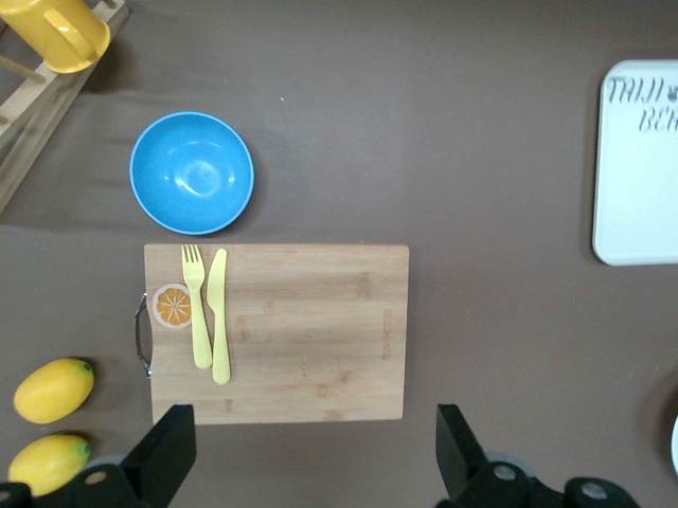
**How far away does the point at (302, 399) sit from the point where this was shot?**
Approximately 540 mm

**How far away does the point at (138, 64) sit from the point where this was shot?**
Approximately 482 mm

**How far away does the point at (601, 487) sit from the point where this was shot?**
Approximately 94 mm

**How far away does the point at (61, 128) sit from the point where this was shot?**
Approximately 484 mm

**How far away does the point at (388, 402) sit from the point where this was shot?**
Approximately 551 mm

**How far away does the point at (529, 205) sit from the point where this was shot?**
Approximately 547 mm

